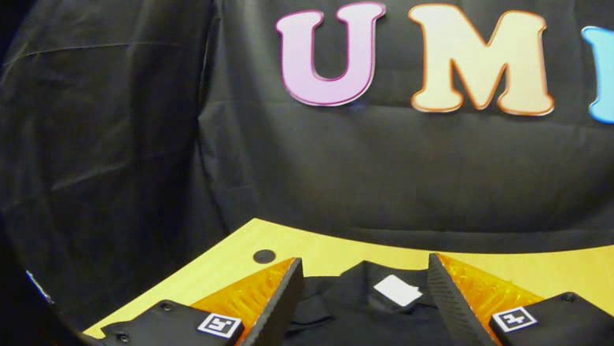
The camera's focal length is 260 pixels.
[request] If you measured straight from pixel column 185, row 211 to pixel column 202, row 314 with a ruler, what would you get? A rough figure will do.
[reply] It's about 89 centimetres.
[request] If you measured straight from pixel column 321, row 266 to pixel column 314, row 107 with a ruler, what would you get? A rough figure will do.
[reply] It's about 43 centimetres.
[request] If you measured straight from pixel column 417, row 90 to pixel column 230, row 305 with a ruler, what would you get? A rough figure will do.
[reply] It's about 58 centimetres.
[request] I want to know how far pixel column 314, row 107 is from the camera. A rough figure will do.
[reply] 64 centimetres or so.
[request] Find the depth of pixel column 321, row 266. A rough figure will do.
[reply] About 47 centimetres.
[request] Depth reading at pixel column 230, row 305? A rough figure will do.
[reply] Around 10 centimetres.
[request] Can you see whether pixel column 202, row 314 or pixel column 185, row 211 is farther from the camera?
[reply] Pixel column 185, row 211, it's more distant.
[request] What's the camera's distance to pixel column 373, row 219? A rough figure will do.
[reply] 65 centimetres.
